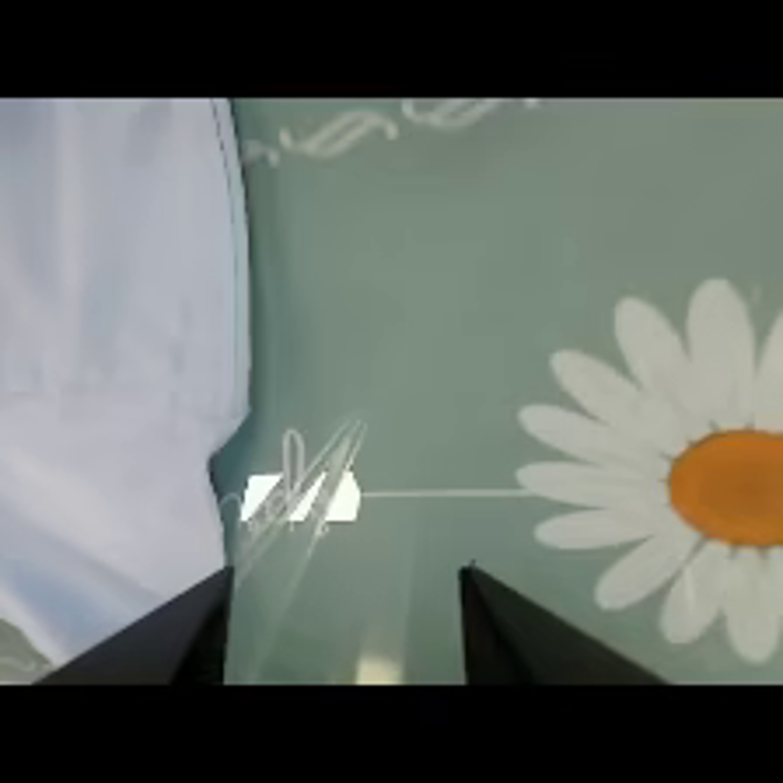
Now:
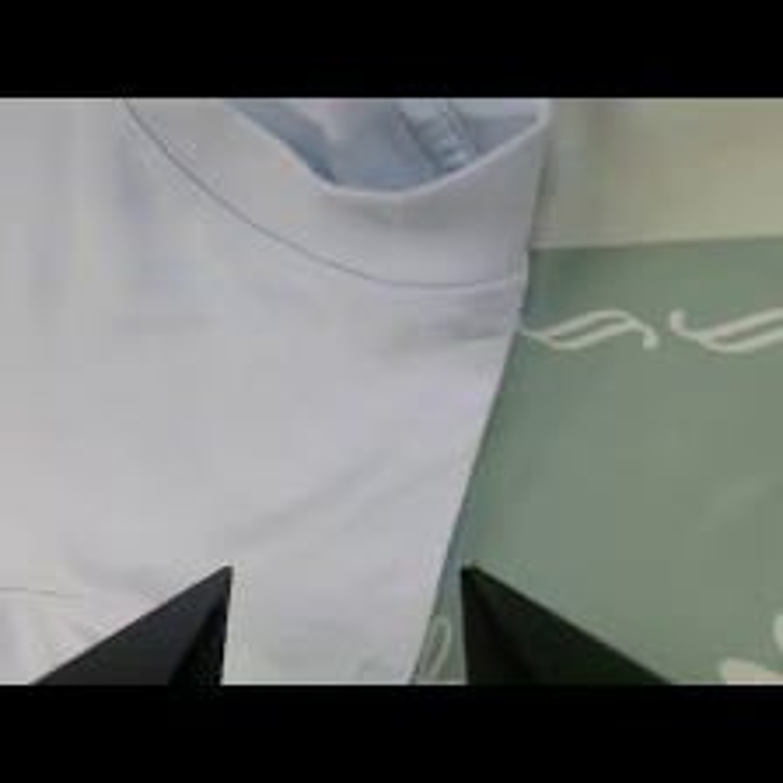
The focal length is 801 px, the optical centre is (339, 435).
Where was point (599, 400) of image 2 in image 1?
[378, 193]
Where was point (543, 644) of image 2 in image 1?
on the gripper
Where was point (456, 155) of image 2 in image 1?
out of view
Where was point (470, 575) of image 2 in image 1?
on the gripper
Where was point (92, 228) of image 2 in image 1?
out of view
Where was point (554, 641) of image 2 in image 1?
on the gripper
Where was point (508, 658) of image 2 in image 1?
on the gripper
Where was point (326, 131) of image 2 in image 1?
out of view
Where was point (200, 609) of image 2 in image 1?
on the gripper
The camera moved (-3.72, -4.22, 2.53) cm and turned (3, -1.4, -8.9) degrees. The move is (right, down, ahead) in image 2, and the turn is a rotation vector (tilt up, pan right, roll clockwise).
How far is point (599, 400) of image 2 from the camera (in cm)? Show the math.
In image 1: (378, 193)
Lens distortion: small
Without the rotation = (378, 193) rotated by (-3, 1.4, 8.9) degrees = (430, 248)
Parallax in x = 430 − 599 = -169 px
Pixels from centre = 430 − 339 = 91 px
Depth = (focal length × move right − pixels from centre × move ahead) / parallax = (801 × (-3.72) − 91 × 2.53) / (-169) = (-2979.72 − 230.23) / (-169) = -3209.95 / (-169) = 19.0 cm
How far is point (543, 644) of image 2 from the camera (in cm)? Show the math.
In image 1: it moves with the camera, so can't triangulate
Depth by eye ≈ 14.8 cm
